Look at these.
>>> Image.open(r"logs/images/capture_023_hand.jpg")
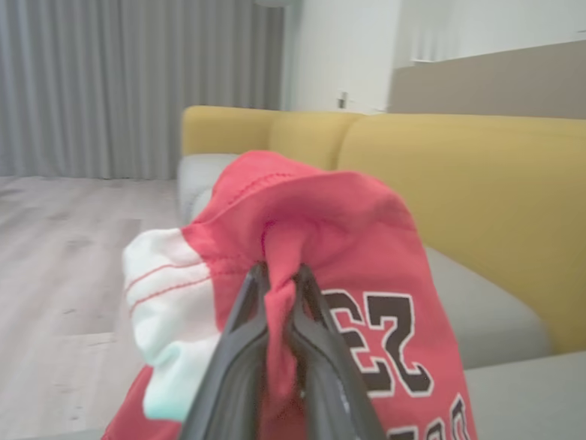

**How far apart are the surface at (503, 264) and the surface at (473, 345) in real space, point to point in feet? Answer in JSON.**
{"answer_ft": 1.0}

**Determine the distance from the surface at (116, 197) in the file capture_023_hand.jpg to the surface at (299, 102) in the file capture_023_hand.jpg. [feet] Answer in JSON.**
{"answer_ft": 5.3}

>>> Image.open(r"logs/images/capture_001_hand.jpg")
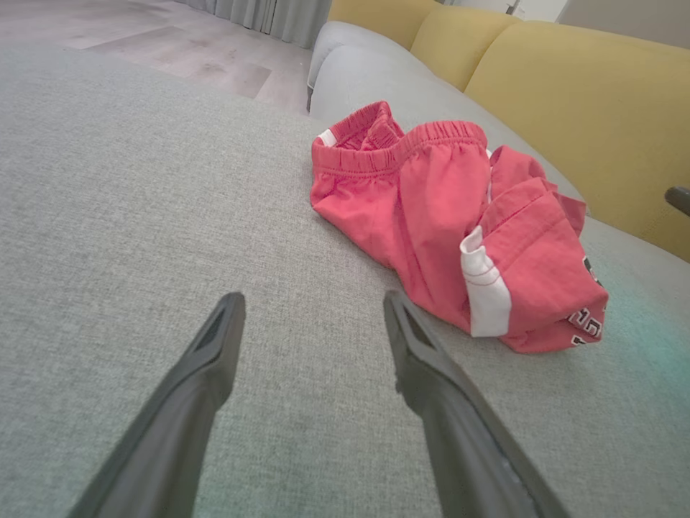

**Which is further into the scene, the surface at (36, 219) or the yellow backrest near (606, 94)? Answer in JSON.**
{"answer": "yellow backrest near (606, 94)"}

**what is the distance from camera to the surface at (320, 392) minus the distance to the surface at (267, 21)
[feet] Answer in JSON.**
{"answer_ft": -9.7}

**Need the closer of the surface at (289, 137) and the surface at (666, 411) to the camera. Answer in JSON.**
{"answer": "surface at (666, 411)"}

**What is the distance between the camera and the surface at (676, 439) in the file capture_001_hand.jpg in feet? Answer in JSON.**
{"answer_ft": 0.7}

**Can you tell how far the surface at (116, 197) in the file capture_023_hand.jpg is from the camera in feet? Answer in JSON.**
{"answer_ft": 8.5}

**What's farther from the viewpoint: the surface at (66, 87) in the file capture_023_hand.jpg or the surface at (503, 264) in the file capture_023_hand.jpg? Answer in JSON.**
{"answer": "surface at (66, 87) in the file capture_023_hand.jpg"}

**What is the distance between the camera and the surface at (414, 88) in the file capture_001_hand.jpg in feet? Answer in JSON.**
{"answer_ft": 3.0}

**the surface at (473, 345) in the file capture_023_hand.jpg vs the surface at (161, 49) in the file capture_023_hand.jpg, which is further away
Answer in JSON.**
{"answer": "surface at (161, 49) in the file capture_023_hand.jpg"}

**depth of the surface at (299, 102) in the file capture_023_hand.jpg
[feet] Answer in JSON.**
{"answer_ft": 10.2}

